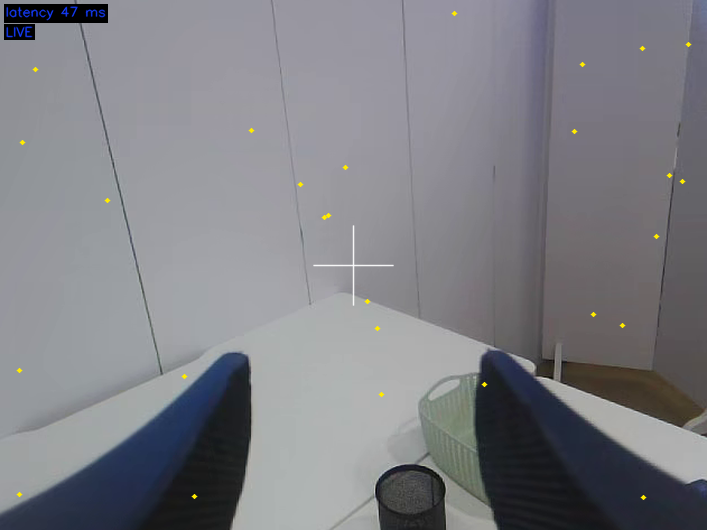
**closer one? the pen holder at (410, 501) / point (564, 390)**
The pen holder at (410, 501).

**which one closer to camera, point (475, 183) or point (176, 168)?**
Point (176, 168).

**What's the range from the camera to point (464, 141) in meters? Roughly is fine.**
About 1.68 m.

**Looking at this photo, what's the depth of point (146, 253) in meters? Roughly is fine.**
About 1.12 m.

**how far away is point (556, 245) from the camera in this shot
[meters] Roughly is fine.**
About 2.05 m.

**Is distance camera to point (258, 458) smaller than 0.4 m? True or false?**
False.

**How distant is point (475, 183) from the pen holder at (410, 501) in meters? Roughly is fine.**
About 1.25 m.

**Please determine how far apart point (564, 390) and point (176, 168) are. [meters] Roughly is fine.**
About 0.85 m.

